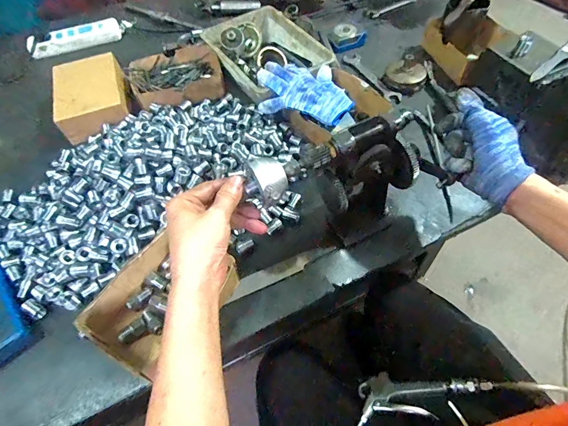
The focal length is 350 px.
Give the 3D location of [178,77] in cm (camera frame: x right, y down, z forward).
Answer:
(-21.4, -27.3, 70.0)

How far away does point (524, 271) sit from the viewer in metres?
1.02

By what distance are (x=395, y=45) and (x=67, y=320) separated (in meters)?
0.84

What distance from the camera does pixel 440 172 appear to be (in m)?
0.44

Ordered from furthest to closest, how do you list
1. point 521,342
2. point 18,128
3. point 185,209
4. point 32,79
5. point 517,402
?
1. point 521,342
2. point 32,79
3. point 18,128
4. point 517,402
5. point 185,209

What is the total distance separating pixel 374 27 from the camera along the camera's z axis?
32.68 inches

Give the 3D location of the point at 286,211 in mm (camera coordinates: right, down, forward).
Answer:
(4, -2, 517)

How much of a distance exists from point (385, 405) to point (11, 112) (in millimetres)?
877

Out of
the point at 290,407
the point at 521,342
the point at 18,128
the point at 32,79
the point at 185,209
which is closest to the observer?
the point at 185,209

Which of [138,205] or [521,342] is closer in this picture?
[138,205]

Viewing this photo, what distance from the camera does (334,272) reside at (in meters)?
0.47

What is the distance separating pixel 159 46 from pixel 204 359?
811mm

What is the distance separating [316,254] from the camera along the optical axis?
1.599ft

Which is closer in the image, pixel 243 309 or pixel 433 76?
pixel 243 309

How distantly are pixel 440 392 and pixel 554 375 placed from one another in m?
0.74

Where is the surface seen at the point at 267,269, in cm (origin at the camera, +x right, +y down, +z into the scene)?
(-2.2, 7.8, 47.9)

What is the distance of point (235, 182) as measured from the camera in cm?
34.6

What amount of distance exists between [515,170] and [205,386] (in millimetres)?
372

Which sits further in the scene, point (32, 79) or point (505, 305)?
point (505, 305)

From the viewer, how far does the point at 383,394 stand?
519 millimetres

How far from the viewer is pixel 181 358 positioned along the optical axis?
0.859ft

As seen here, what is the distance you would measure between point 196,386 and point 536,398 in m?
0.45

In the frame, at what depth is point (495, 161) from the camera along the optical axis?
0.38 m
